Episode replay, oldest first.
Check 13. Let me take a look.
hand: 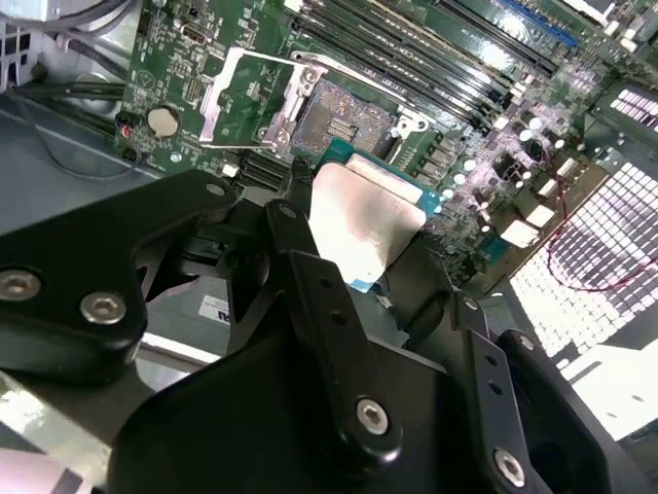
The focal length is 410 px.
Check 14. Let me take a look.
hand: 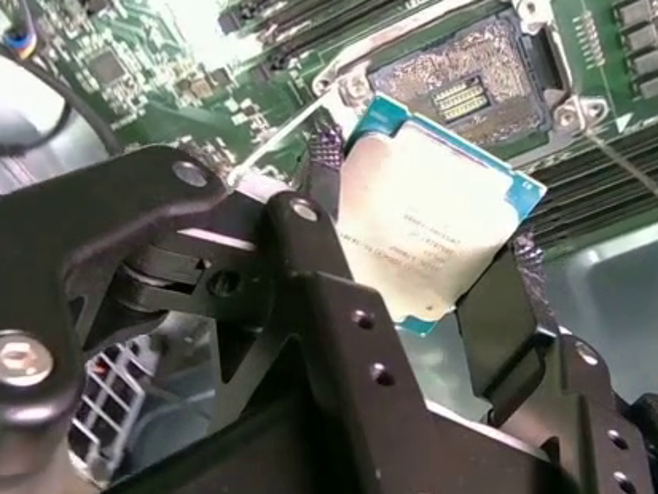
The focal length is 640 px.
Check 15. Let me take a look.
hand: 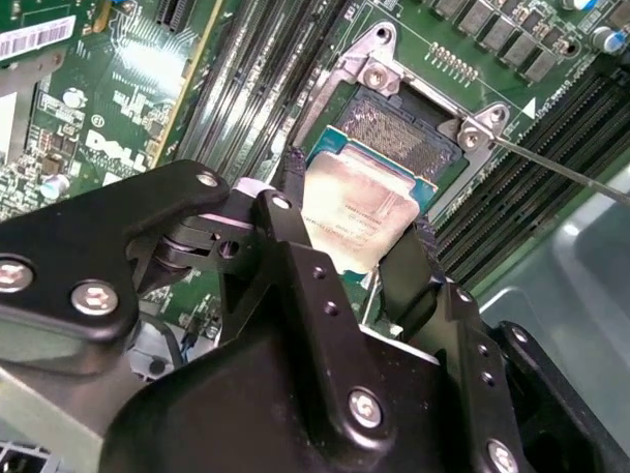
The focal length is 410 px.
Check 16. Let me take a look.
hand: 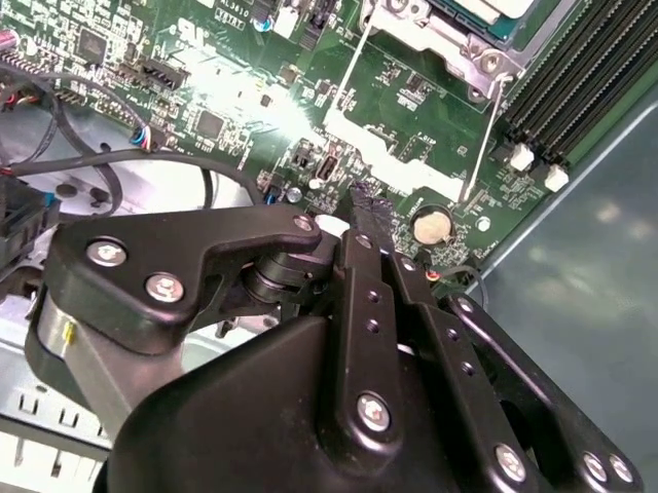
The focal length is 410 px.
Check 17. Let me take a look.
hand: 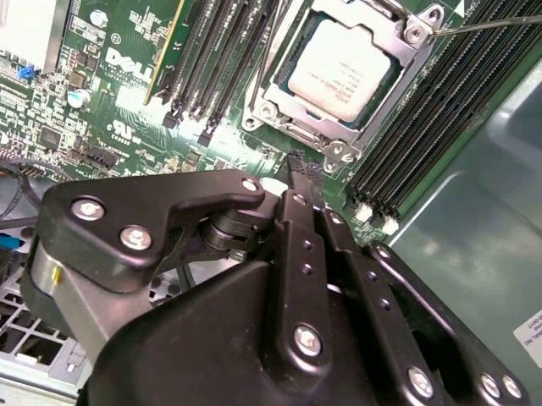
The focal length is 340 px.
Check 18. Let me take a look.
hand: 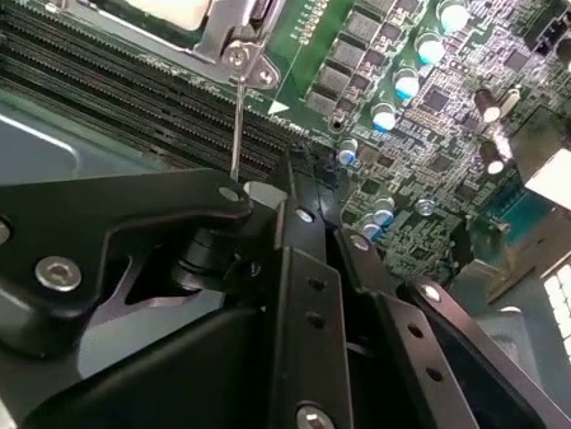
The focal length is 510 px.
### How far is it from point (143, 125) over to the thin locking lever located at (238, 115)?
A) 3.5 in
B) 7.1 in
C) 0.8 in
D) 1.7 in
D) 1.7 in

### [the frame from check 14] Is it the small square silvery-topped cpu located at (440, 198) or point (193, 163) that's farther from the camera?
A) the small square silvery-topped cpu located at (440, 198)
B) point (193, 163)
A) the small square silvery-topped cpu located at (440, 198)

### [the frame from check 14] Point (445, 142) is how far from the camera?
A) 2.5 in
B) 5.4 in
B) 5.4 in

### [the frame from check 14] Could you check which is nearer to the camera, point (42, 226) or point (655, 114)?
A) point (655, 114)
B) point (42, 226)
B) point (42, 226)

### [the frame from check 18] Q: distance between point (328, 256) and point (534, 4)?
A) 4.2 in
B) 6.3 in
A) 4.2 in

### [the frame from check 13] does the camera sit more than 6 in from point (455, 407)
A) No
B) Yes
A) No

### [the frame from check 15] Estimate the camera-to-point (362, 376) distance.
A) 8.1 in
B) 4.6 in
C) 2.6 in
C) 2.6 in

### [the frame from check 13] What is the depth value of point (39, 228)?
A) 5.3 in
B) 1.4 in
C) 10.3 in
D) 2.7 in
D) 2.7 in

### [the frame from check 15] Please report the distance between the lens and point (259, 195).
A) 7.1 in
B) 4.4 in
B) 4.4 in

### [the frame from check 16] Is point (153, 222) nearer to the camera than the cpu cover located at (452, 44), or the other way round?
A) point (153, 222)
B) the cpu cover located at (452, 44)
A) point (153, 222)

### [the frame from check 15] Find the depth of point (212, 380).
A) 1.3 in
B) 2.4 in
B) 2.4 in

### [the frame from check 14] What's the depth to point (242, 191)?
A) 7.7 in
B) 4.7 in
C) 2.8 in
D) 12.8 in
B) 4.7 in

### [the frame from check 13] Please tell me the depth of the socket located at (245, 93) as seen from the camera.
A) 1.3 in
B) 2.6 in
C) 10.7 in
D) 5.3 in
C) 10.7 in

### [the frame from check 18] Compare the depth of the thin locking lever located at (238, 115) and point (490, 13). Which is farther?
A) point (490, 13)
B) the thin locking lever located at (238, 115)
B) the thin locking lever located at (238, 115)

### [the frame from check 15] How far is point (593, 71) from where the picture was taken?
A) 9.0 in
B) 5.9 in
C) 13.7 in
B) 5.9 in

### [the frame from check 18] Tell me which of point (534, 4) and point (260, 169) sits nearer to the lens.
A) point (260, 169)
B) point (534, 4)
B) point (534, 4)

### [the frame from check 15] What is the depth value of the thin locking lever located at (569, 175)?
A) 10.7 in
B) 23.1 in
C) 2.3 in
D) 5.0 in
D) 5.0 in

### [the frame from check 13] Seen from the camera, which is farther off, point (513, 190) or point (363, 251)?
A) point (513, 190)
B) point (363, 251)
A) point (513, 190)

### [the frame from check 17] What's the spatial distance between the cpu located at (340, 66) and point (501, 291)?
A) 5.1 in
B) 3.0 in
A) 5.1 in

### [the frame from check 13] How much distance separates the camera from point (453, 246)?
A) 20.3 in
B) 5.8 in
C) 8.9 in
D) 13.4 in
D) 13.4 in

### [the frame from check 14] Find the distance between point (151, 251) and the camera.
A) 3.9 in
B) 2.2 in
A) 3.9 in

